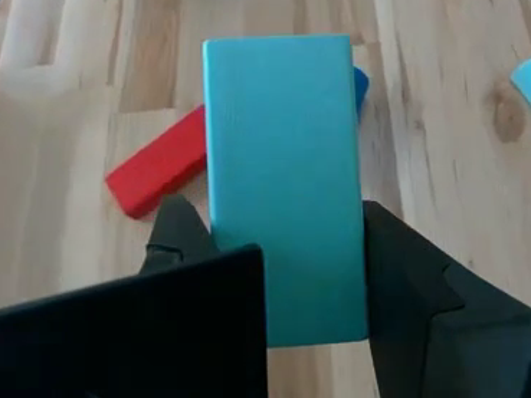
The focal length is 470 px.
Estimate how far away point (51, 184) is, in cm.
28.4
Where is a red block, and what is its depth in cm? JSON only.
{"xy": [161, 164], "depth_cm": 26.4}
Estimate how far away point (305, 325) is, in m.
0.091
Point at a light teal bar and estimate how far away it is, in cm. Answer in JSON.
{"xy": [281, 184], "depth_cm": 9.4}
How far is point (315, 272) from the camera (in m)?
0.092
